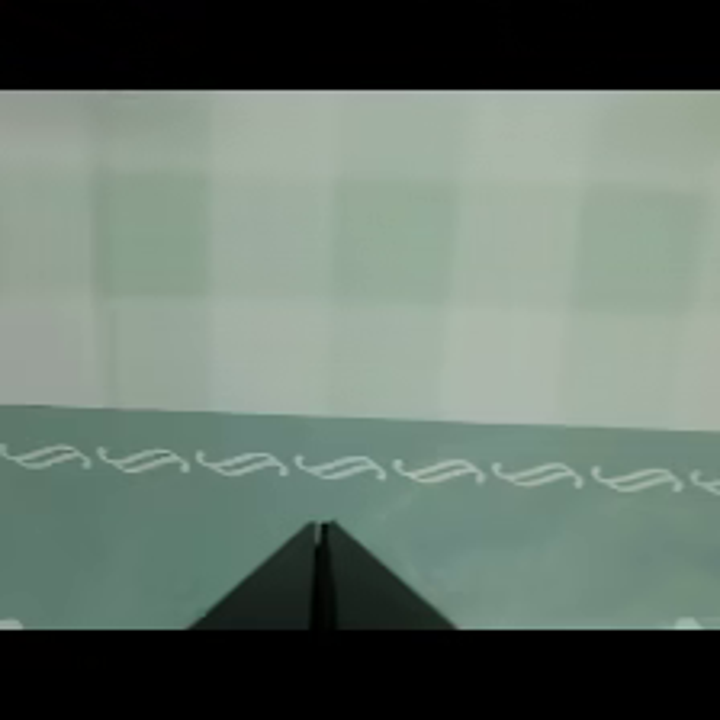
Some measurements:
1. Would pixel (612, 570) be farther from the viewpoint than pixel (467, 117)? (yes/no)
Yes
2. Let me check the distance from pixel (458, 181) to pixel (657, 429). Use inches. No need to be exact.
About 5 in
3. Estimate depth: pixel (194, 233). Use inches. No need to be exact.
About 10 in
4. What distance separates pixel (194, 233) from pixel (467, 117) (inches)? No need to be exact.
About 4 in
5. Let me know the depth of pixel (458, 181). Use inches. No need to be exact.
About 10 in
